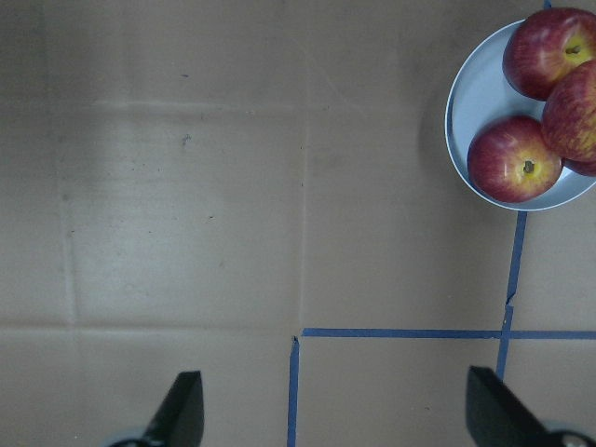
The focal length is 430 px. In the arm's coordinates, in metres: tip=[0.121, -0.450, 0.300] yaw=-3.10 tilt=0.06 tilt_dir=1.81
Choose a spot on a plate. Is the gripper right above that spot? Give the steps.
Plate: pixel (475, 102)
Where the gripper would land: (308, 236)
Error right in the picture ≈ 0.167 m
Error up in the picture ≈ 0.133 m
Picture right, in the arm's axes = (cos(yaw), sin(yaw)) = (cos(-3.10), sin(-3.10)) = (-0.999, -0.042)
Picture up, in the arm's axes = (-sin(yaw), cos(yaw)) = (0.042, -0.999)
Move = error right × picture right + error up × picture up = 0.167 × (-0.999, -0.042) + 0.133 × (0.042, -0.999) = (-0.161, -0.140) m
Goal = tip + move = (0.121, -0.450) + (-0.161, -0.140) = (-0.040, -0.590) m
Length of the move = √((-0.161)² + (-0.140)²) = 0.213 m
Lined up (within 0.02 m)? 0.213 ≥ 0.02, so no
